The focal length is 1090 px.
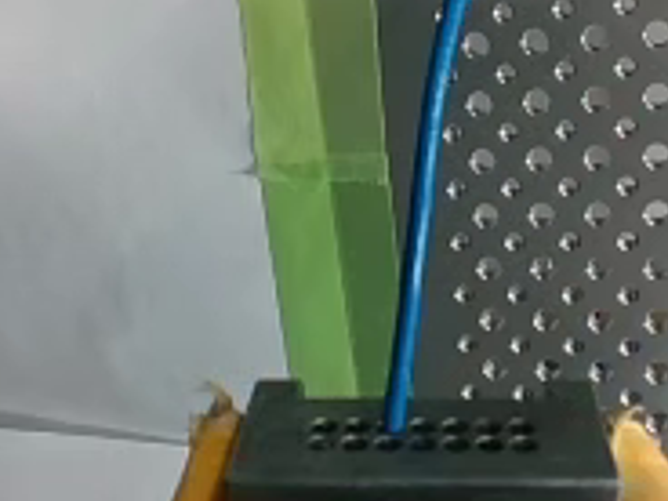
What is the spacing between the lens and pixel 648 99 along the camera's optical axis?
0.36 meters

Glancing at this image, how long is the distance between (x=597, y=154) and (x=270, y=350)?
0.15 meters

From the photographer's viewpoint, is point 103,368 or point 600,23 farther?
point 103,368

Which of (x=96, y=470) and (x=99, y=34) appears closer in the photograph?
(x=99, y=34)

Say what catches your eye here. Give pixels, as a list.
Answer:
- single dark grey block connector (422, 451)

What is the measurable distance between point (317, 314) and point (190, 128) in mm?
85

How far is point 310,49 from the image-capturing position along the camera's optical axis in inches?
15.41

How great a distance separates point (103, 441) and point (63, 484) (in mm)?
35

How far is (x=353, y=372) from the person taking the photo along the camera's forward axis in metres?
0.43

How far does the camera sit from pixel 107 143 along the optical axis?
16.90 inches

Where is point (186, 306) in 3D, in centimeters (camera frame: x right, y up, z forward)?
(-5.9, -2.3, 44.1)

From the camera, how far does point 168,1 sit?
1.322ft

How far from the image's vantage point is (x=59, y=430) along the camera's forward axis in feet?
1.59

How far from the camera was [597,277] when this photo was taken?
1.263 feet

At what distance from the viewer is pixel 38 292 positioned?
18.31 inches

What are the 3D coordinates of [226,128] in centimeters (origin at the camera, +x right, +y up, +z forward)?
(-3.9, 4.5, 41.1)

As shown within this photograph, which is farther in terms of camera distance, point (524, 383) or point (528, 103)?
point (524, 383)

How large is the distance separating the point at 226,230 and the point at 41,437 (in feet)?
0.47
